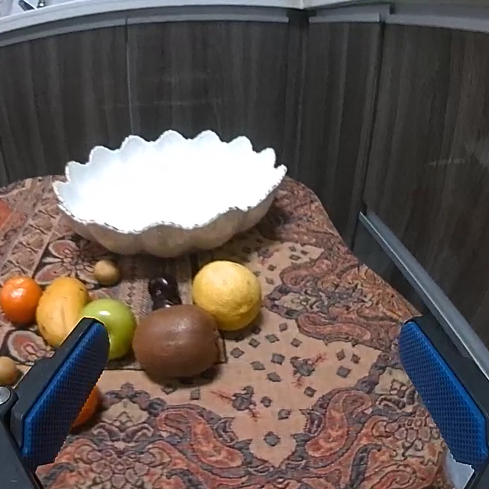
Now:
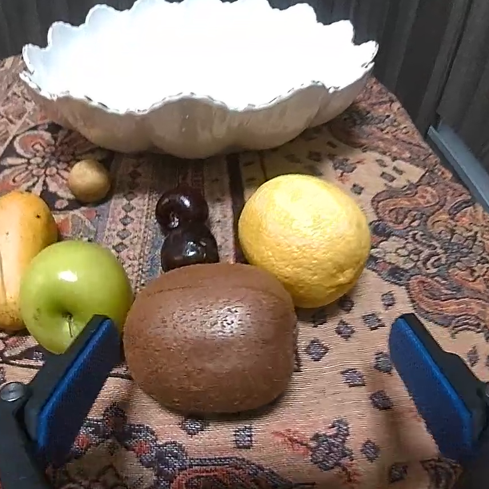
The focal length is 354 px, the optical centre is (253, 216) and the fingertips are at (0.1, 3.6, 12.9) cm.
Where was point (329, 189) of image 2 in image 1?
[236, 266]
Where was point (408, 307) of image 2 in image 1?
[295, 330]
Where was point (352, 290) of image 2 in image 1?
[258, 321]
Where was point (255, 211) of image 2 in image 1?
[197, 281]
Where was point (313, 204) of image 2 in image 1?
[223, 273]
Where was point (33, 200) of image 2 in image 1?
[76, 281]
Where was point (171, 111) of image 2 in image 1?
[153, 232]
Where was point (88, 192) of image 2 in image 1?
[107, 278]
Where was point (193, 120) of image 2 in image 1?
[165, 236]
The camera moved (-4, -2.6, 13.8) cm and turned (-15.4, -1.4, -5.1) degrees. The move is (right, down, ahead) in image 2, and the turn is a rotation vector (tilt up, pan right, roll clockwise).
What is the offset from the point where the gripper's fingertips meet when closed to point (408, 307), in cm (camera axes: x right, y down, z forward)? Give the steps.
Match in image 1: (295, 330)
Lens distortion: too large to triangulate
Depth by eye ≈ 16.1 cm
Right of the camera ≈ 7.8 cm
Down from the camera ≈ 4.5 cm
From the fingertips = (right, down, depth) - fingertips = (7.8, 4.5, 16.1) - (0.1, 3.6, 12.9) = (7.7, 0.9, 3.2) cm
Is that point where the fingertips would close? no
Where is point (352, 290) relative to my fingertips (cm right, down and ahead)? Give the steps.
Match in image 1: (258, 321)
Lens distortion: small
With the camera's turn undone = (258, 321) rotated by (15.4, 1.4, 5.1) degrees = (261, 223)
Parallax in x = 261 - 352 = -91 px
Pixels from centre = 261 - 253 = 8 px
Depth = (focal length * move right - pixels from centre * move ahead) / parallax = (354 * (-4) - 8 * 13.8) / (-91) = (-1416 - 110.4) / (-91) = -1526.4 / (-91) = 16.8 cm
Right of the camera ≈ 5.0 cm
Down from the camera ≈ 3.7 cm
From the fingertips = (right, down, depth) - fingertips = (5.0, 3.7, 16.8) - (0.1, 3.6, 12.9) = (4.9, 0.1, 3.9) cm
Is that point where the fingertips would close? no
